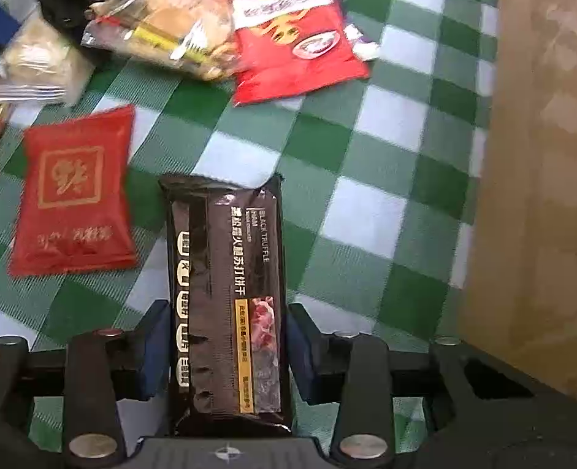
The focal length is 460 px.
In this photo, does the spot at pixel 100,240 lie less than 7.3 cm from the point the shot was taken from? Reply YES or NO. NO
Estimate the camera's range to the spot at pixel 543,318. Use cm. 11.1 cm
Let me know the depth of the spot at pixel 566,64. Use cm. 13.7 cm
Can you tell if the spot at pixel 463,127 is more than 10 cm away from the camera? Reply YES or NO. YES
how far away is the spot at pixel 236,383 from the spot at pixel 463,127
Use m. 0.181 m
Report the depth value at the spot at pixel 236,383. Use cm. 11.5 cm
